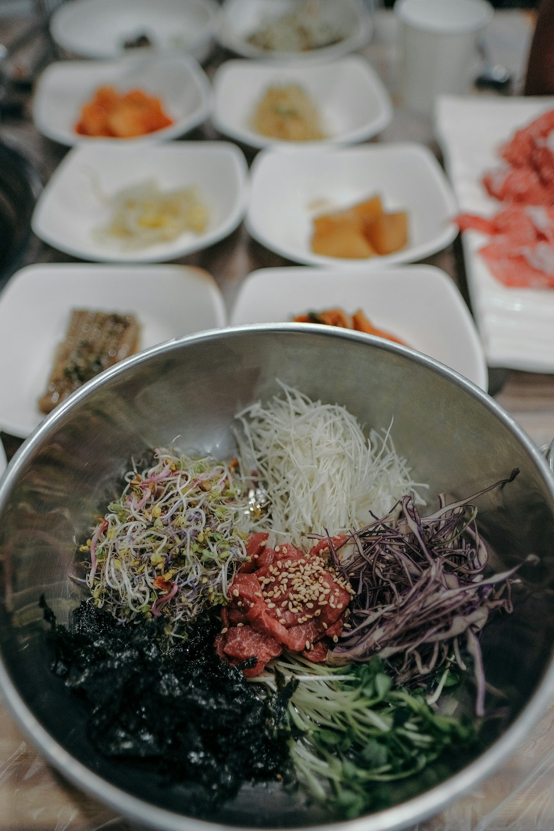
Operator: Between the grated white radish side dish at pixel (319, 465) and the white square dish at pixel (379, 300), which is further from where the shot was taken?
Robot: the white square dish
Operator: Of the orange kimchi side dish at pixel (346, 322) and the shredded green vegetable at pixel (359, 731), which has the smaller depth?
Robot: the shredded green vegetable
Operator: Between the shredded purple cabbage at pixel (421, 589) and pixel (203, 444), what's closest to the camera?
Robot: the shredded purple cabbage at pixel (421, 589)
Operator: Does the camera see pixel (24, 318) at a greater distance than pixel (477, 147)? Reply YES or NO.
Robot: NO
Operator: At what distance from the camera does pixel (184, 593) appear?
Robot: 278 millimeters
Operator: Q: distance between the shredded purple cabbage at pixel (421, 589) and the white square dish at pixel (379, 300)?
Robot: 184 millimeters
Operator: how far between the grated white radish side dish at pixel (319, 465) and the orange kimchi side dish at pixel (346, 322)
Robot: 84 millimeters
